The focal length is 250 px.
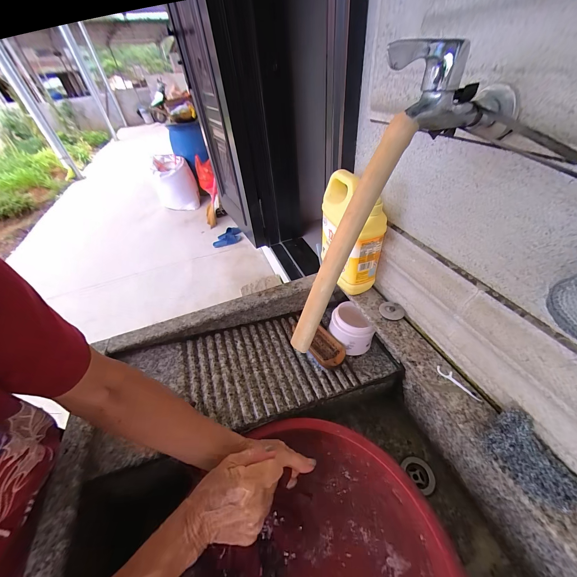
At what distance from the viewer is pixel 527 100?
0.696ft

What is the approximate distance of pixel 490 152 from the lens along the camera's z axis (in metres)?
0.273

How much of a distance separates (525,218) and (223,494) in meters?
0.429

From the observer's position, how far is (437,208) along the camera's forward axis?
1.169ft

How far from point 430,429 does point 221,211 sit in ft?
8.047

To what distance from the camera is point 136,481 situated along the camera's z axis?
0.396 meters

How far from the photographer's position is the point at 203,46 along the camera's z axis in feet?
3.673

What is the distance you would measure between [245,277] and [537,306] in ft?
4.889

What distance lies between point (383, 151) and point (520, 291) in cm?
23.2

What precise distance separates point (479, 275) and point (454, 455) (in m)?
0.341

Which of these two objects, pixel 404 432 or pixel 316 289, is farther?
pixel 404 432

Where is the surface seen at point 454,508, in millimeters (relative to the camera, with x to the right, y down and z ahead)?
(288, 383, 433)

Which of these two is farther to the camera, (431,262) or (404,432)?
(404,432)

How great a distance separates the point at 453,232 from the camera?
341 millimetres

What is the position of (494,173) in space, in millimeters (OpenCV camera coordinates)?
(227, -127, 274)

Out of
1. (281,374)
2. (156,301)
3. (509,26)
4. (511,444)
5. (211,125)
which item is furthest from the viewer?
(156,301)

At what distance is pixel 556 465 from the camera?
0.280 m

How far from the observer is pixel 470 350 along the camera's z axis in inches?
14.29

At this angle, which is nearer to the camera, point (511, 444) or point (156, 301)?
point (511, 444)

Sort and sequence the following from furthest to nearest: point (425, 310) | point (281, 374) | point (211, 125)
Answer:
point (211, 125) → point (281, 374) → point (425, 310)

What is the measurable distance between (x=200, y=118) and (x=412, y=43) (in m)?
1.876

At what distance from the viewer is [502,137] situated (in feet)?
0.805

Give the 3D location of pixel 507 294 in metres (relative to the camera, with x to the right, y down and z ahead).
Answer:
(0.262, 0.007, 0.298)
